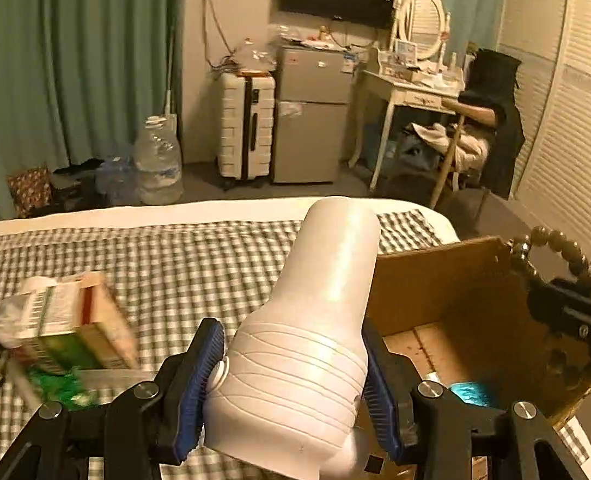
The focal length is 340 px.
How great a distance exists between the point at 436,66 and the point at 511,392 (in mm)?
2198

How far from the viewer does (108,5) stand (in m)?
1.382

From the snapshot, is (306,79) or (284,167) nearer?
(306,79)

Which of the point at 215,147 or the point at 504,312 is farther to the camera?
the point at 215,147

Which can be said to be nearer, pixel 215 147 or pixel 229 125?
pixel 229 125

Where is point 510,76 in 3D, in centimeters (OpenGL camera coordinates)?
(144.7, 109.3, -171.7)

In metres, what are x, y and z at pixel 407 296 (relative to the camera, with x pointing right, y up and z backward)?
(0.133, -0.066, -0.379)

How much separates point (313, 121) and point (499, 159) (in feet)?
3.253

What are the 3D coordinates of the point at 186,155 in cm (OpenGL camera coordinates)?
(-70.2, 54.9, -204.7)

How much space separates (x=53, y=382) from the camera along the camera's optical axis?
27.1 centimetres

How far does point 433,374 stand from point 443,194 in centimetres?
199.4

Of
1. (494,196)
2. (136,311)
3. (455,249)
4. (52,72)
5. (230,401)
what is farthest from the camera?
(494,196)

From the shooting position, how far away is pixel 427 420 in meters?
0.068

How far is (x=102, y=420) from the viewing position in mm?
65

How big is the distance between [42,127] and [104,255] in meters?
1.838

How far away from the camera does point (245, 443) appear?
69 mm

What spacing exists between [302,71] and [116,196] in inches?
44.90

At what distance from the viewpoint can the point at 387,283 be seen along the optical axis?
35.1 centimetres

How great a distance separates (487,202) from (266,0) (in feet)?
6.460

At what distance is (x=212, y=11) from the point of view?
1.566 metres

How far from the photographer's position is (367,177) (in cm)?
216.2

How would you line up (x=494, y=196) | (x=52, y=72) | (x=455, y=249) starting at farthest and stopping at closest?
(x=494, y=196)
(x=52, y=72)
(x=455, y=249)

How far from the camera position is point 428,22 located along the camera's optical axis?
1.748 meters
